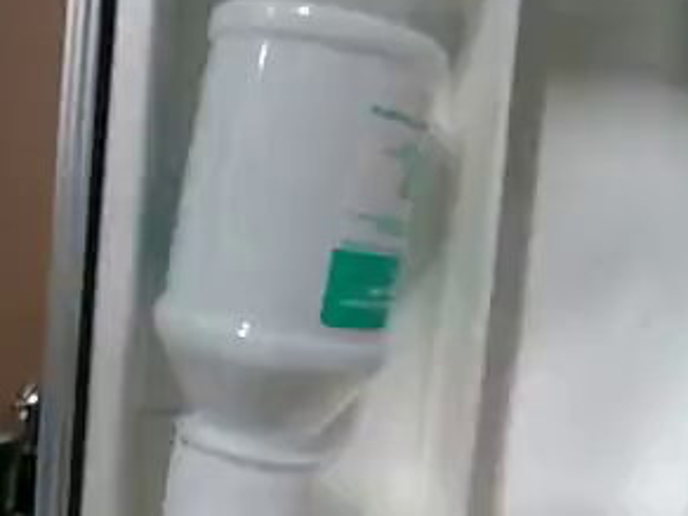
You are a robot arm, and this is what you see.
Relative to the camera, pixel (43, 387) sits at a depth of 158 mm.
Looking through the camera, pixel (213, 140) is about 159 mm away.
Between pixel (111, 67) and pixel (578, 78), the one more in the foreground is pixel (111, 67).
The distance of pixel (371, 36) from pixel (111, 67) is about 46 mm.
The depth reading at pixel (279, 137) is 158 mm.
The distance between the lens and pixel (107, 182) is 160 mm.
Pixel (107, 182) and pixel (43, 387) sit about 38 mm from each other.
